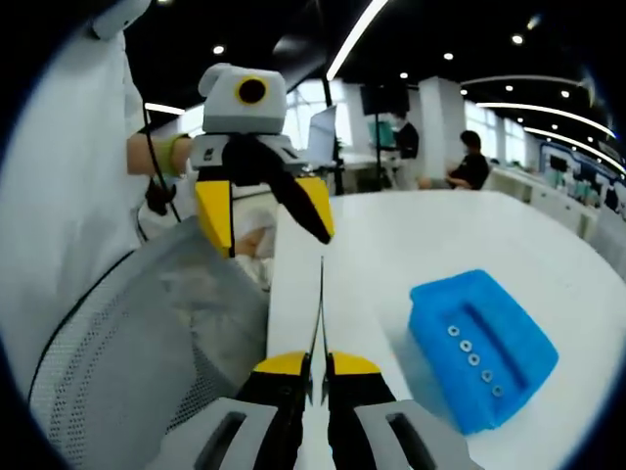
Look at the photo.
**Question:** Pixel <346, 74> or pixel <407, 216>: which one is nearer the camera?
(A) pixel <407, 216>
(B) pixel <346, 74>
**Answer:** (A) pixel <407, 216>

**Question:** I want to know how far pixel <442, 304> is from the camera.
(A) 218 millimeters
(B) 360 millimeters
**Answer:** (A) 218 millimeters

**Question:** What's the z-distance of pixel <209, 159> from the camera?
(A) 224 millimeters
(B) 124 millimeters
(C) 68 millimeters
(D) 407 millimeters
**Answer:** (B) 124 millimeters

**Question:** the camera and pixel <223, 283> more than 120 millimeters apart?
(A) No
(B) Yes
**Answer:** (B) Yes

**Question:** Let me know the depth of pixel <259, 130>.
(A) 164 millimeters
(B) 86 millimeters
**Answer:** (A) 164 millimeters

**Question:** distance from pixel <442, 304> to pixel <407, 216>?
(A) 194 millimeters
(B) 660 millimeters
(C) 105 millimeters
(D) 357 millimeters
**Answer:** (D) 357 millimeters

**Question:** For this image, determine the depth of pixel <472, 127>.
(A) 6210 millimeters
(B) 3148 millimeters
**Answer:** (B) 3148 millimeters

